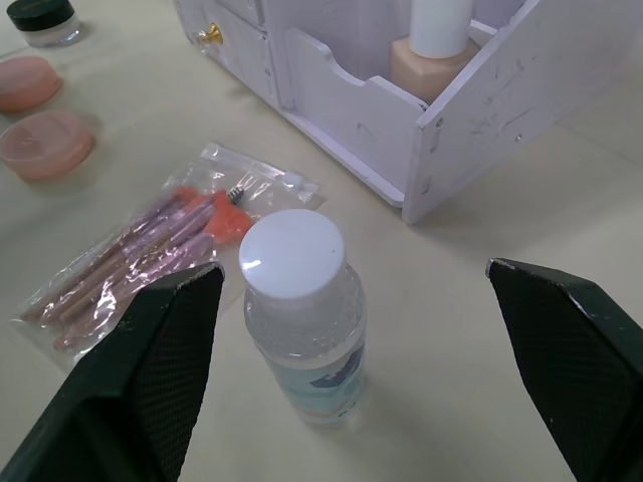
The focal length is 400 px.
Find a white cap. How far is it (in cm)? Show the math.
Position in the image: (292, 251)
Edges: (258, 222), (325, 289)
Apparent size = √((325 - 258)² + (289 - 222)²) = 95 px
Actual size ≈ 2.0 cm
Depth = focal length · actual size / apparent size = 400 · 2.0 / 95 = 8.4 cm
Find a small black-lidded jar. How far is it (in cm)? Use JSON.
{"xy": [41, 21], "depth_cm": 34.6}
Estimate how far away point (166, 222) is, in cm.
21.7
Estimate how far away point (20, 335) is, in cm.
18.4
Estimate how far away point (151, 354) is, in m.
0.061
